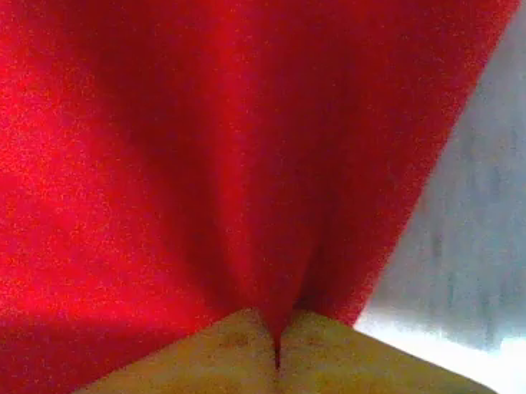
tcp to the red cloth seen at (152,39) along the approach axis, how far
No need to be exact. Spell it out. Answer: One inch.
How much do the fingers need to go left or right to get in line with the red cloth? No need to be exact. Spell it out. Answer: One inch left.
